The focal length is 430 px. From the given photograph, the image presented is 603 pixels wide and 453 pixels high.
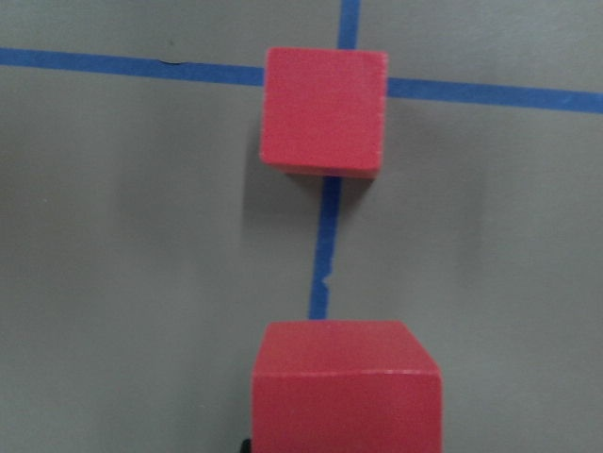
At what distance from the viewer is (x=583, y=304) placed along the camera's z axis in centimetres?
21.4

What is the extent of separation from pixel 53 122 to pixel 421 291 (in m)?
0.231

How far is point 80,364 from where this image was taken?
25.5 centimetres

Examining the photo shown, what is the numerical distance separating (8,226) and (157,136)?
0.109 metres

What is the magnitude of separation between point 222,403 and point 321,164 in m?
0.148

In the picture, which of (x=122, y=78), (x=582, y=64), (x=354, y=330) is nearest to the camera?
(x=354, y=330)

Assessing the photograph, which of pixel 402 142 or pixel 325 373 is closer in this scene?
pixel 325 373

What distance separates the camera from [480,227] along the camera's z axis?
0.221 metres

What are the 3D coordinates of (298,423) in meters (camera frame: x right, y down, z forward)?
(-0.001, 0.052, 0.115)

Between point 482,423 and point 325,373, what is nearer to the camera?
point 325,373

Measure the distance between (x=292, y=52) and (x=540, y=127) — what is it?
0.129 meters

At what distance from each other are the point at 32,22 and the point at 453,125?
0.249 m

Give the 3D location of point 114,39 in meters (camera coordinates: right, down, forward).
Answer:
(-0.107, -0.106, 0.248)

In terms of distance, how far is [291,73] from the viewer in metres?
0.184

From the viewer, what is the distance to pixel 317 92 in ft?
0.598

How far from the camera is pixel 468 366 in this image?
0.223 m

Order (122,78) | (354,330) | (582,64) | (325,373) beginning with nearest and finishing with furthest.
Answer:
(325,373) → (354,330) → (582,64) → (122,78)

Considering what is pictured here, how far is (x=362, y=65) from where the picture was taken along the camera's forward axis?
0.589 ft

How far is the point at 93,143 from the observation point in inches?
9.89

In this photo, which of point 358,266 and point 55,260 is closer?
point 358,266

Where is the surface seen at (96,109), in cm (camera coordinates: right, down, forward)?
(-11.8, -6.7, 25.0)

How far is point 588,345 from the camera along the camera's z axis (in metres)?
0.214

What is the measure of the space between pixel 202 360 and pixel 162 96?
150 mm
